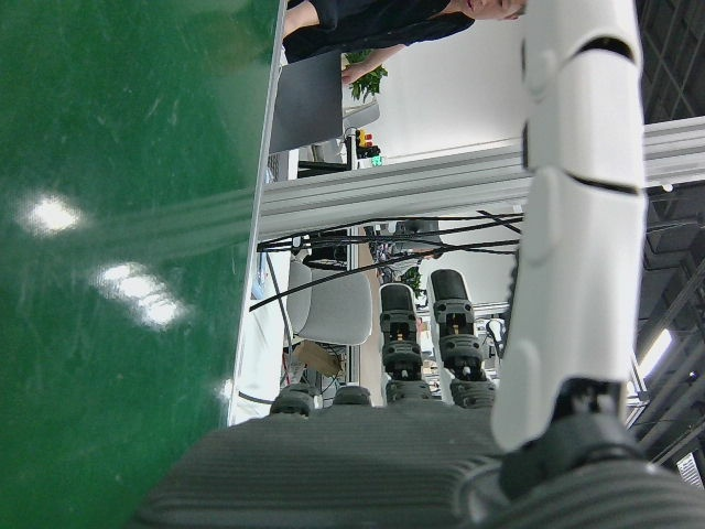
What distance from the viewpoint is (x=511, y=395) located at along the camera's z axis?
0.067 metres

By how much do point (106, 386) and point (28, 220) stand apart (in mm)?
65

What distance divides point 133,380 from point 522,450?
17.7cm

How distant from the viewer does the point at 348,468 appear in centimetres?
7.6

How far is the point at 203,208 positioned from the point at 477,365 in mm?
173

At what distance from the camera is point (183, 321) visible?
0.249m

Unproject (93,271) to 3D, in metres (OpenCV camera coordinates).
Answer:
(-0.094, 0.001, 0.185)

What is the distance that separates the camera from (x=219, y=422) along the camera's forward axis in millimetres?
278

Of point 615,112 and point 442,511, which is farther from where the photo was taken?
point 615,112

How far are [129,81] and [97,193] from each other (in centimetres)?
6.3

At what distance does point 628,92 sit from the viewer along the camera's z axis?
3.51 inches

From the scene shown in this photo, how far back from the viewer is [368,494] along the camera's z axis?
0.070 m

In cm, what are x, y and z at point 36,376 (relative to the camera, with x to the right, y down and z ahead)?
(-9.5, 3.2, 15.3)

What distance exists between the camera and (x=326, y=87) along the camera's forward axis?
1269 mm

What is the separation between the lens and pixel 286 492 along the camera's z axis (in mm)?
73

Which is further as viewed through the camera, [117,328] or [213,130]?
[213,130]

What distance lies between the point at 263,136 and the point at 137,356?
265 mm

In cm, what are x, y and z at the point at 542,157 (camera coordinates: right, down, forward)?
(3.0, -1.7, 8.0)

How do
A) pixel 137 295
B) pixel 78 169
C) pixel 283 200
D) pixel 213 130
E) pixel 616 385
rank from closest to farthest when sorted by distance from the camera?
pixel 616 385 → pixel 78 169 → pixel 137 295 → pixel 213 130 → pixel 283 200

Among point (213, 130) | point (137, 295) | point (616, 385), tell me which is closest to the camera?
point (616, 385)

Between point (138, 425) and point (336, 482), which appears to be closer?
point (336, 482)

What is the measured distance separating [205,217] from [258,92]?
0.598 ft

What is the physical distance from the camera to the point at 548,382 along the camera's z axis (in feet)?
0.202
